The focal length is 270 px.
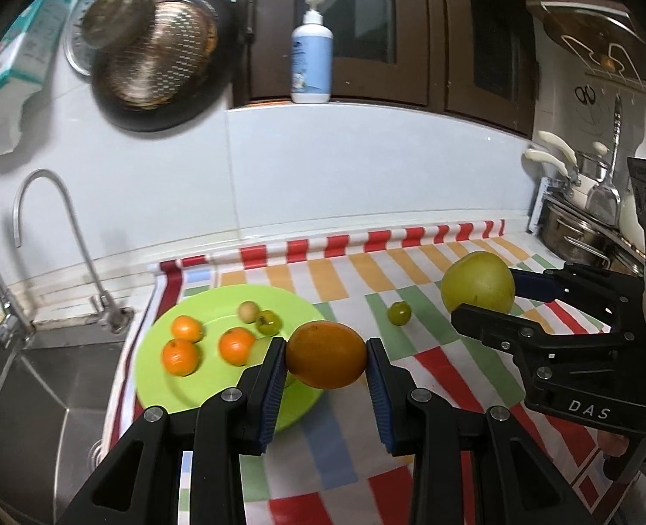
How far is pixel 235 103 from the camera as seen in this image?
1.176 feet

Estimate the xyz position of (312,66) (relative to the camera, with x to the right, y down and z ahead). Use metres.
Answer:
(-0.016, -0.284, 0.312)

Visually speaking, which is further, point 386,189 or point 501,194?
point 501,194

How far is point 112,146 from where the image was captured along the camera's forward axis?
0.901ft

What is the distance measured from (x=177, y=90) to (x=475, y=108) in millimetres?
575

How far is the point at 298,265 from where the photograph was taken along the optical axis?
42.8 cm

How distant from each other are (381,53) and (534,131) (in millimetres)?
510

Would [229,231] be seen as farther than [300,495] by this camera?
Yes

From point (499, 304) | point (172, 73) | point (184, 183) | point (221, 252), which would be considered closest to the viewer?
point (499, 304)

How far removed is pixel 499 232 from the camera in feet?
1.764

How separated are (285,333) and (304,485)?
17.0 cm

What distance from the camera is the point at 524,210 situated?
0.566 metres

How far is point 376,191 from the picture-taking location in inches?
17.24

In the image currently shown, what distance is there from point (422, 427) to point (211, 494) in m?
0.060

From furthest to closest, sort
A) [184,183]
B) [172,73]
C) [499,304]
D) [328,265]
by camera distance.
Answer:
[328,265] > [184,183] > [172,73] > [499,304]

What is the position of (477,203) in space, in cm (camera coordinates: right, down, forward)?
(33.9, -13.5, 51.0)

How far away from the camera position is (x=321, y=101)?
35.2cm

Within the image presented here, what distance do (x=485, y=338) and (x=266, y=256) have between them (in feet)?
1.155

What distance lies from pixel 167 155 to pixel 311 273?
11.12 inches

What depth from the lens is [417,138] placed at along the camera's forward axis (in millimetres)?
403

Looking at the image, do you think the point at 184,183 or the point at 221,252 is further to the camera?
the point at 221,252

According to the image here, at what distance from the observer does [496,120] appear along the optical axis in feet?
1.587

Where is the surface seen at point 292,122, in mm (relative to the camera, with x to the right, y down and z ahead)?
(-43, -201, 345)
